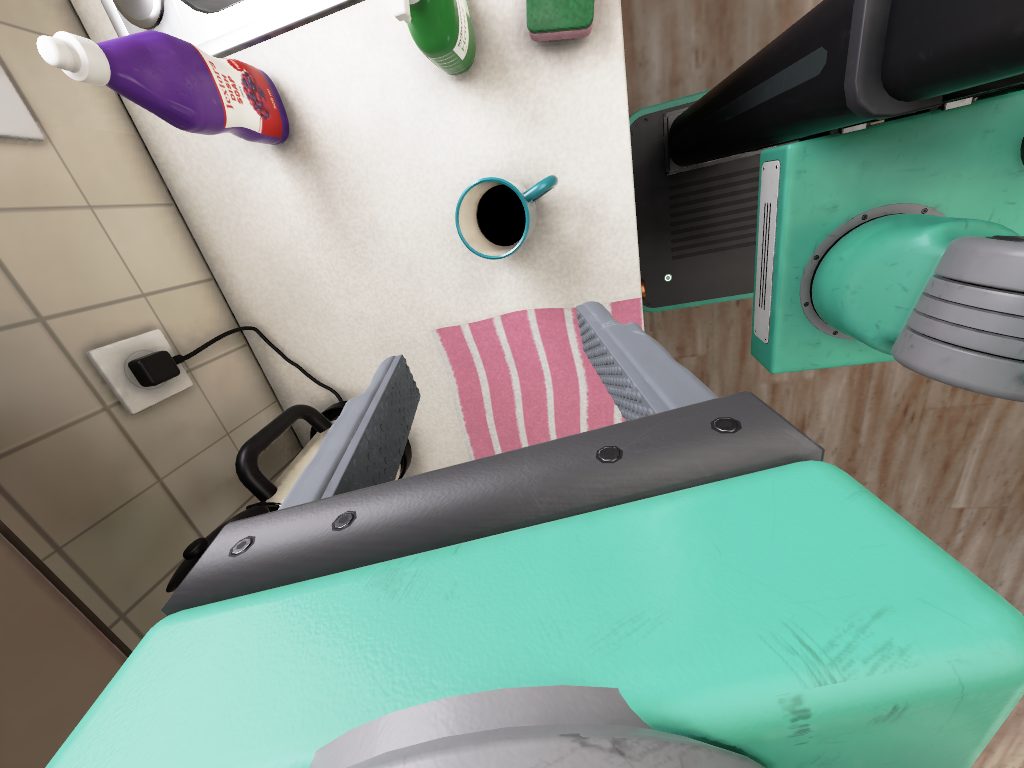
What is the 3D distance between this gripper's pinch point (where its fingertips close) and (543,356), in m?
0.385

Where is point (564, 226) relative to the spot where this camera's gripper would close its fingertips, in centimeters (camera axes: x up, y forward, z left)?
(18.3, 29.9, -7.4)

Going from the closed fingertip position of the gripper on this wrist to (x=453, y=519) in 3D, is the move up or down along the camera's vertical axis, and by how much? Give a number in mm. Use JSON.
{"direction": "down", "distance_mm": 38}

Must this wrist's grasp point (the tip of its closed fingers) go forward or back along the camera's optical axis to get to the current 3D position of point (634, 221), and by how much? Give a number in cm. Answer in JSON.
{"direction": "forward", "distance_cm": 28.4}

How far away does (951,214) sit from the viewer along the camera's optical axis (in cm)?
43.3

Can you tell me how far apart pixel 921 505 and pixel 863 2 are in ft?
6.683

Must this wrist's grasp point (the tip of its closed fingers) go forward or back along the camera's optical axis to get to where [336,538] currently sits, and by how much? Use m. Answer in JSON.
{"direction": "back", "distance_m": 0.117}

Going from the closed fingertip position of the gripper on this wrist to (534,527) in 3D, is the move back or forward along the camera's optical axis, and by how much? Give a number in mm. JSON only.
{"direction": "back", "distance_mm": 126}

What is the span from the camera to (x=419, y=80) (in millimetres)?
441

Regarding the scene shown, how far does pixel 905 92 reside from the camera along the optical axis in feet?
0.954

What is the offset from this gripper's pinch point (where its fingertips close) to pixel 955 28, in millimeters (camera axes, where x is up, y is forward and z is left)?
(205, 53, -282)

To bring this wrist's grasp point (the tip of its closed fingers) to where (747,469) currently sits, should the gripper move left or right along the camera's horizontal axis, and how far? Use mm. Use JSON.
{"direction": "right", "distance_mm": 44}

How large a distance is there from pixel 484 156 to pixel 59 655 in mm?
517

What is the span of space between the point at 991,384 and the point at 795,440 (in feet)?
1.355

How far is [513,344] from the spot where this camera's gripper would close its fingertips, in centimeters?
38.2

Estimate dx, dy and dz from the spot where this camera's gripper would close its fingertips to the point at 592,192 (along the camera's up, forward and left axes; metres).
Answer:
(0.215, 0.277, -0.105)

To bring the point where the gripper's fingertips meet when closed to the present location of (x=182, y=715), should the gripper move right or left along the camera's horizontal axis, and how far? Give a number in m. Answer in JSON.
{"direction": "left", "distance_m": 0.032}

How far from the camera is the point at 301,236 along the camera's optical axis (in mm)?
545

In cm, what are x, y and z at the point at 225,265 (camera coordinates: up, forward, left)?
(18.0, 58.5, 43.6)

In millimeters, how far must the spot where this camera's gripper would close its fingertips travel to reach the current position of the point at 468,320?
387
